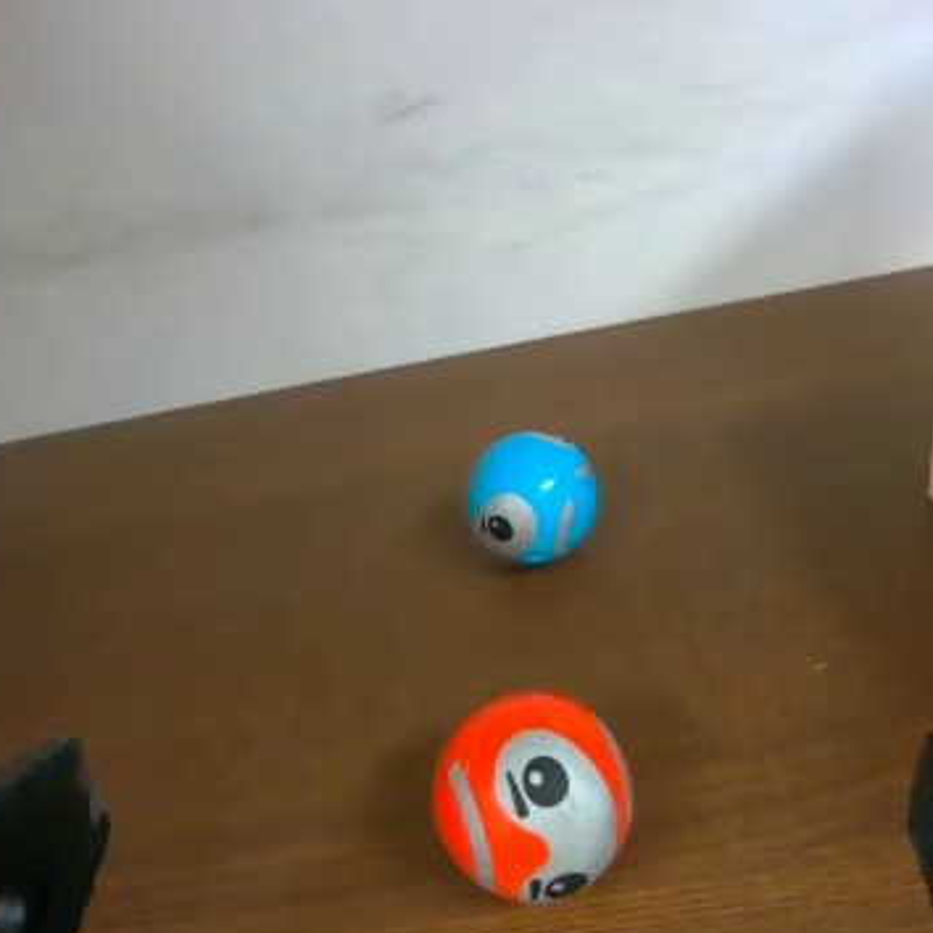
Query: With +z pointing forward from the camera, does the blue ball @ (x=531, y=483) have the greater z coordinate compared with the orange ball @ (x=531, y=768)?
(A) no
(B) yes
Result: (B)
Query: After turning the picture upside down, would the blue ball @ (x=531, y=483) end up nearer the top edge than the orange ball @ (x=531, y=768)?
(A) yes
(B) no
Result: (B)
